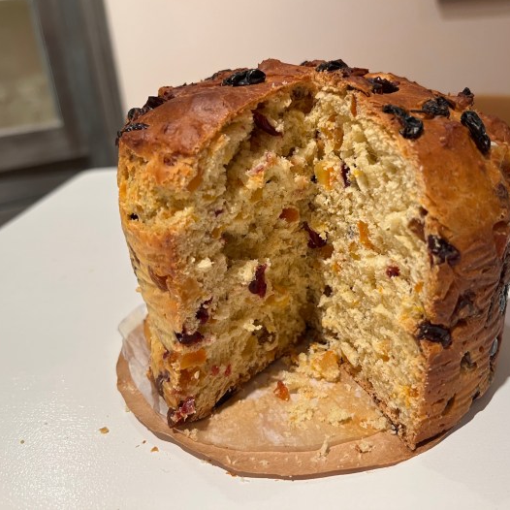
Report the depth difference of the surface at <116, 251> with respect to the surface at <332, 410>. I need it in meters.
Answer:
~0.152 m
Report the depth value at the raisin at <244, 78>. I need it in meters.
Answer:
~0.341 m
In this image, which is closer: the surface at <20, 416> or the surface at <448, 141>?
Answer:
The surface at <448, 141>
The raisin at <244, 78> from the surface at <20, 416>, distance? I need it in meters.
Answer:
~0.181 m
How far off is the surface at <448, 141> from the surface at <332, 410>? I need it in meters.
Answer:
~0.127 m
